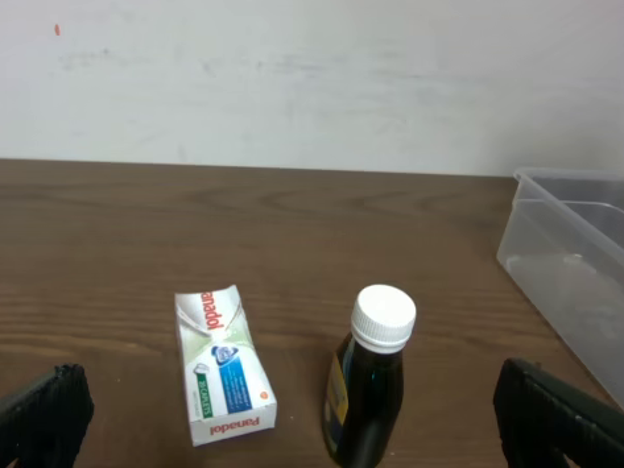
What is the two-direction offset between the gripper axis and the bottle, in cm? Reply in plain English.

Correction is 4.2 centimeters to the right and 10.4 centimeters down.

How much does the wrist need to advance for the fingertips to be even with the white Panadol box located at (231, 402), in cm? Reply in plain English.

Around 10.8 centimeters forward.

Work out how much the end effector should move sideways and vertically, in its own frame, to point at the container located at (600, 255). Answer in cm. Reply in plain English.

The in-plane displacement from the gripper axis to the container located at (600, 255) amounts to 23.5 centimeters to the right and 8.1 centimeters down.

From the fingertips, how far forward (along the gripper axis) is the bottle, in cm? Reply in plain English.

Close to 8.9 centimeters.

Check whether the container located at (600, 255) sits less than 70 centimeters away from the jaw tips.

yes

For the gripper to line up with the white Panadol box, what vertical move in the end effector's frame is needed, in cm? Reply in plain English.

Offset is 12.6 centimeters down.

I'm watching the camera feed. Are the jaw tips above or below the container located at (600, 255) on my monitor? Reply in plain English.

The jaw tips appear below the container located at (600, 255) in the photo.

